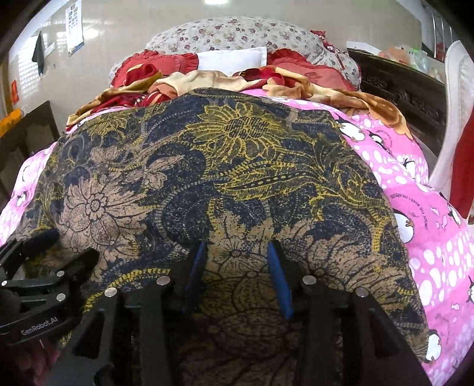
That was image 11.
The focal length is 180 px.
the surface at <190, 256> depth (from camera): 3.8 inches
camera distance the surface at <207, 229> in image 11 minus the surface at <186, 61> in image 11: -15.9 inches
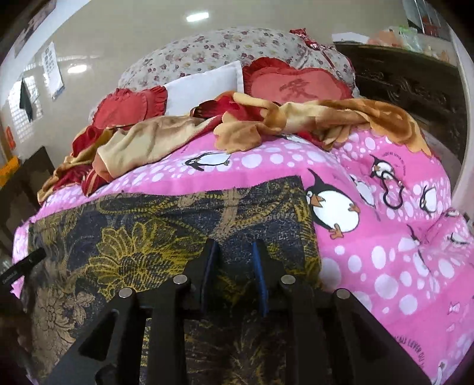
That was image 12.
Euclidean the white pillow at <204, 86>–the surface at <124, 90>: 15.8 inches
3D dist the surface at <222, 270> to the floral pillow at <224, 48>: 30.9 inches
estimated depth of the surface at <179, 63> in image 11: 20.2 inches
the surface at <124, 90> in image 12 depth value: 23.1 inches
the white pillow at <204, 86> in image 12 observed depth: 21.3 inches
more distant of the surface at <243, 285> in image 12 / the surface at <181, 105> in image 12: the surface at <181, 105> in image 12
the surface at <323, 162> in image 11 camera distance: 5.5 inches
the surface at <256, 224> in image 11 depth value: 4.8 inches
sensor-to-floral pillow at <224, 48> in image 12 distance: 21.4 inches
